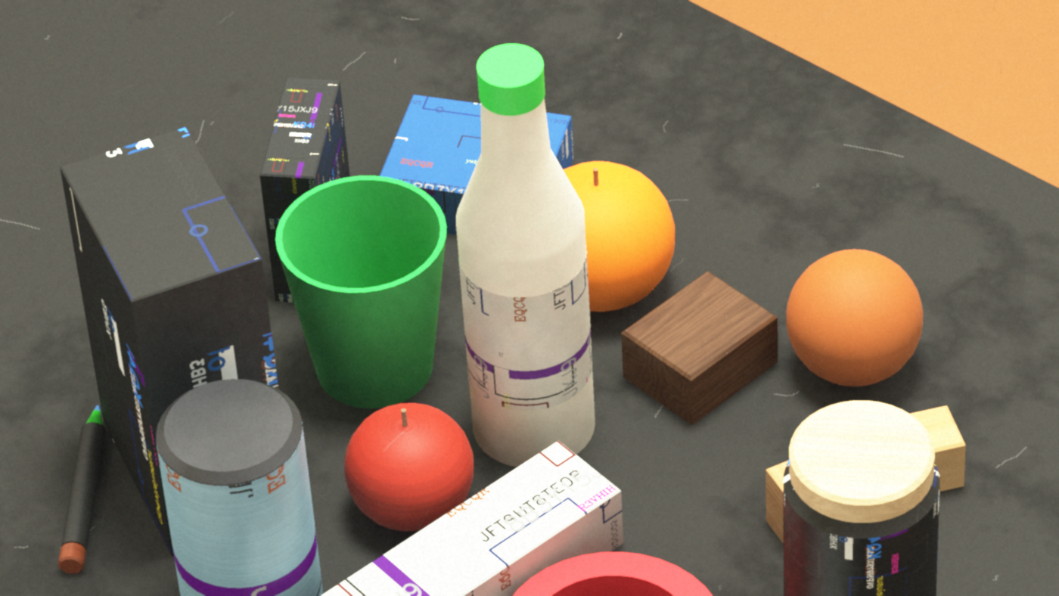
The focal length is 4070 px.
Of the jar located at (861, 504) and the cup located at (366, 285), the one in front from the camera's view is the jar.
The ball located at (854, 318) sits 2.0m from the camera.
The camera depth at the bottle located at (523, 274) is 1.9m.
